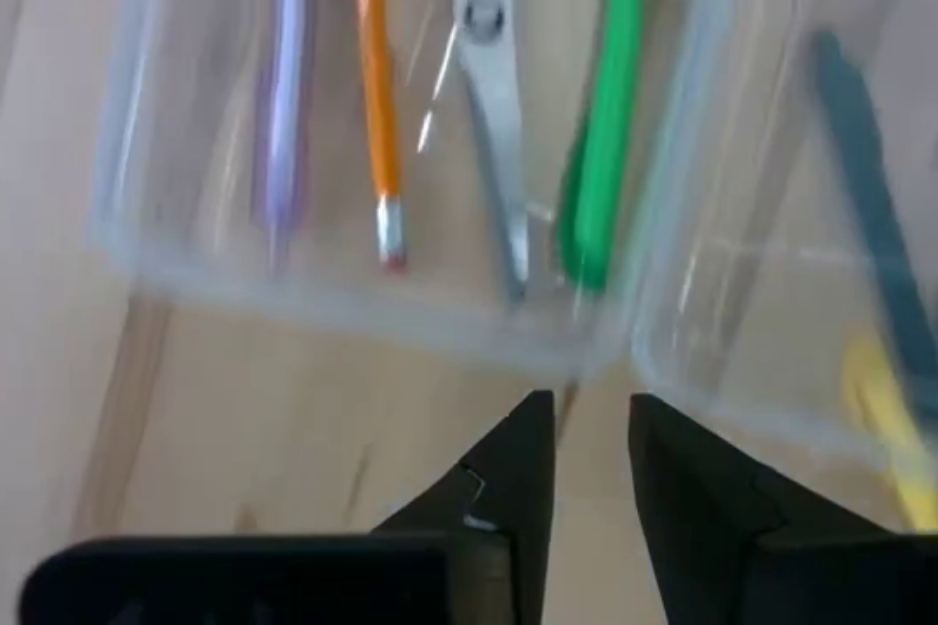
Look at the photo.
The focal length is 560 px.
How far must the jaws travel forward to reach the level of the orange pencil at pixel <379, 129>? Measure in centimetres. approx. 6.8 cm
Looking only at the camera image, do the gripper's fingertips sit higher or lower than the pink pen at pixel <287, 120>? lower
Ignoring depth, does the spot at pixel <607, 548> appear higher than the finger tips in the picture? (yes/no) no
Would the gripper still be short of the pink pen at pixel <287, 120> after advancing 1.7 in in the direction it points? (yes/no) yes
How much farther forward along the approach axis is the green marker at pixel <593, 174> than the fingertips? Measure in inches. approx. 2.4 in
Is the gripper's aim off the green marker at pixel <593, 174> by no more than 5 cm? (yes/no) yes
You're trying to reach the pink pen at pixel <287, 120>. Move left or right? left
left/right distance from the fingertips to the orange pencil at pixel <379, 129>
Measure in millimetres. left by 55 mm
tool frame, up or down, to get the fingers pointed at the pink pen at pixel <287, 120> up
